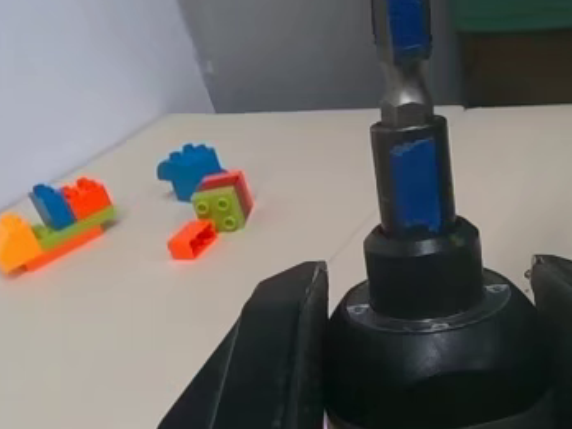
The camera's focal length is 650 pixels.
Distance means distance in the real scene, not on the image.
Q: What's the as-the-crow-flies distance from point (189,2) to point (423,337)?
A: It's about 0.811 m.
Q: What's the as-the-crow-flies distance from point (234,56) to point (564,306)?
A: It's about 0.829 m.
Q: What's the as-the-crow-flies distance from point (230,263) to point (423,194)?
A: It's about 0.358 m.
